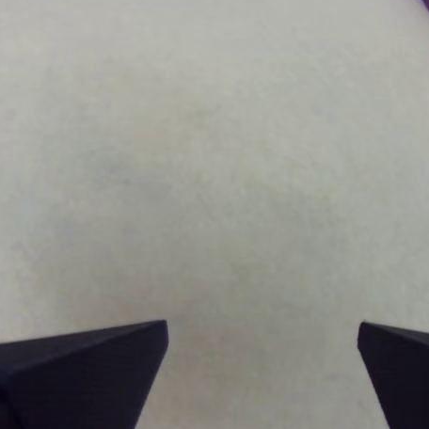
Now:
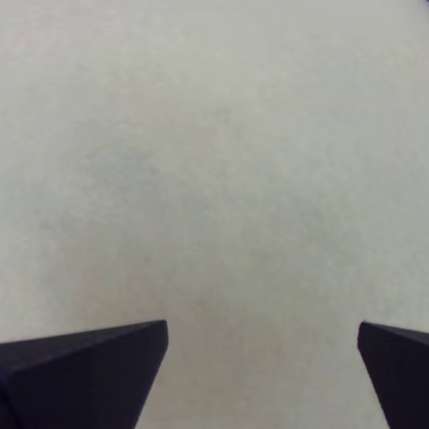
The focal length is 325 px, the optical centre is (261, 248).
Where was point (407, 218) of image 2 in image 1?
[394, 219]
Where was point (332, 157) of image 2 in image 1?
[314, 158]
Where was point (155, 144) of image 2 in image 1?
[128, 154]
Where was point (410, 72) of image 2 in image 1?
[395, 65]
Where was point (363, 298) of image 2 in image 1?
[350, 304]
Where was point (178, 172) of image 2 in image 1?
[152, 183]
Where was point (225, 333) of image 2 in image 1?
[206, 348]
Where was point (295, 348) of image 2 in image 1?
[280, 360]
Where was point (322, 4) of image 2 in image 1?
out of view
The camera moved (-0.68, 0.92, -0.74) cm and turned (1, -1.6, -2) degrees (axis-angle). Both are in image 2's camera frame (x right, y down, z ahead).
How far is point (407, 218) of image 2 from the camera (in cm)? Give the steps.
Match in image 1: (394, 219)
Lens distortion: too large to triangulate
Depth by eye ≈ 24.8 cm
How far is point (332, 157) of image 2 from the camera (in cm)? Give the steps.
Match in image 1: (314, 158)
Lens distortion: small
Corrected for the turn = (314, 158) rotated by (-1, 1.6, 2) degrees = (326, 166)
Disparity in y = 166 - 157 = 9 px, too small to triangulate
Depth by eye ≈ 23.5 cm
